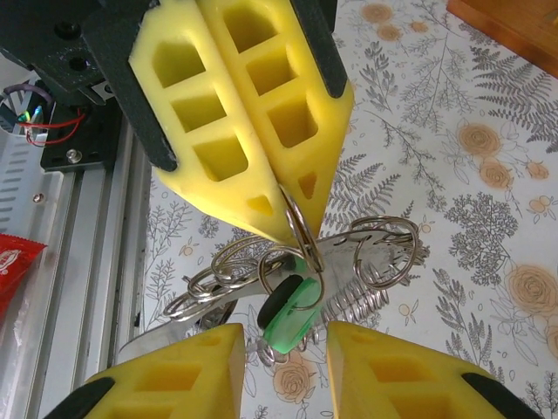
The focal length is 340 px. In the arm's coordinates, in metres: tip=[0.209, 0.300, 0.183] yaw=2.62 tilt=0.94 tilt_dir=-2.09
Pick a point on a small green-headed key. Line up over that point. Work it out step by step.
Small green-headed key: at (289, 312)
Going straight down, the gripper lands at: (286, 342)
Error right in the picture ≈ 0.001 m
Error up in the picture ≈ 0.008 m
Picture right, in the arm's axes = (cos(yaw), sin(yaw)) = (cos(2.62), sin(2.62)) = (-0.867, 0.498)
Picture up, in the arm's axes = (-sin(yaw), cos(yaw)) = (-0.498, -0.867)
Move = error right * picture right + error up * picture up = 0.001 * (-0.867, 0.498) + 0.008 * (-0.498, -0.867) = (-0.005, -0.006) m
New position = tip + move = (0.209, 0.300) + (-0.005, -0.006) = (0.204, 0.294) m
Length of the move = sqrt((-0.005)^2 + (-0.006)^2) = 0.008 m
Lined up before the move (within 0.02 m)? 0.008 < 0.02, so yes
